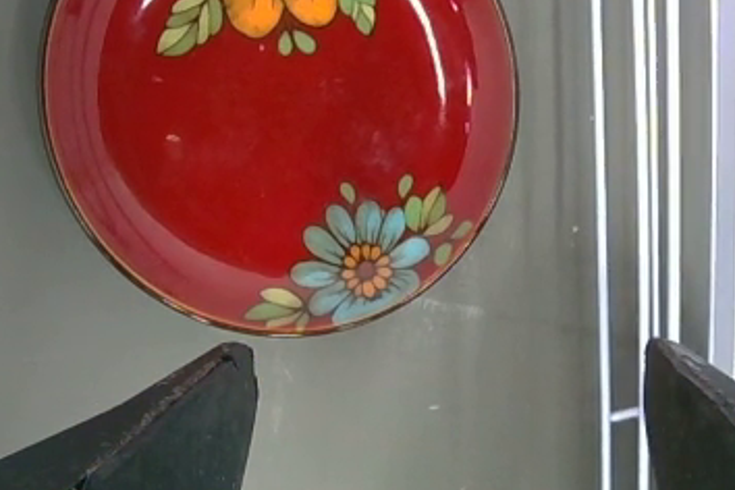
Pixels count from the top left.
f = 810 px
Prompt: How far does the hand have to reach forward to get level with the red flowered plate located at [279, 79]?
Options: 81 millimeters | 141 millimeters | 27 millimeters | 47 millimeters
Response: 141 millimeters

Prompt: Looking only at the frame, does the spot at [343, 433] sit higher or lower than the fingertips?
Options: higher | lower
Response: lower

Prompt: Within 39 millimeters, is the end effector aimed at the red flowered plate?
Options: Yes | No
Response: No

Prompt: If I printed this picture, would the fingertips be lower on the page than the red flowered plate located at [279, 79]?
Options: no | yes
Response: yes

